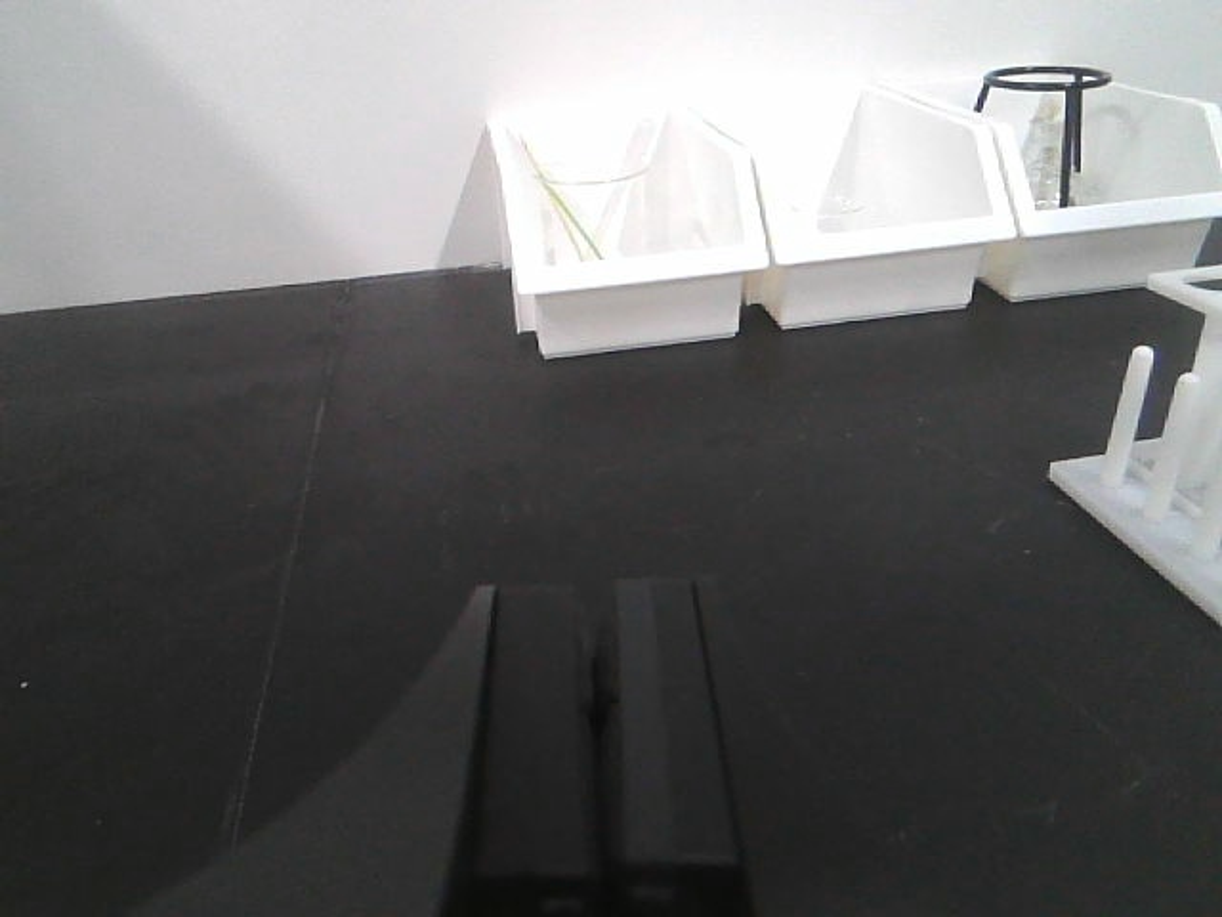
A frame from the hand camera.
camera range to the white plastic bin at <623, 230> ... 786mm
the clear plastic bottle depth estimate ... 662mm
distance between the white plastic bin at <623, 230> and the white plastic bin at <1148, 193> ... 387mm
